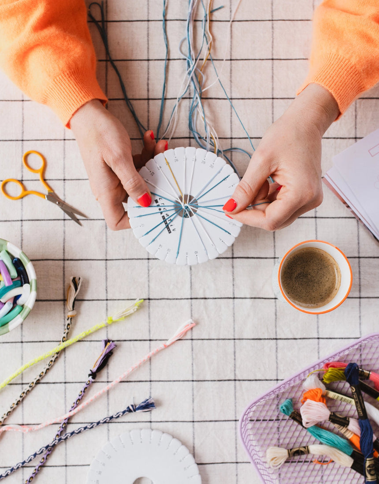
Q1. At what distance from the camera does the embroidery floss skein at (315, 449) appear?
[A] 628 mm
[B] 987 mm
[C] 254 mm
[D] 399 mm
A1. [A]

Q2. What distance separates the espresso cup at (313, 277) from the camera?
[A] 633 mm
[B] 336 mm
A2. [A]

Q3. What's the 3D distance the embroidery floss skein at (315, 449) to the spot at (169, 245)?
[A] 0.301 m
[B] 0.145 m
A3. [A]

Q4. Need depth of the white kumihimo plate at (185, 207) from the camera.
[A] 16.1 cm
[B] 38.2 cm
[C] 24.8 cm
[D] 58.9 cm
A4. [D]

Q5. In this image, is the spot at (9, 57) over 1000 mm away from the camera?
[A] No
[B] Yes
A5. [A]

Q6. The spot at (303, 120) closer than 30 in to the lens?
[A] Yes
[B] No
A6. [A]

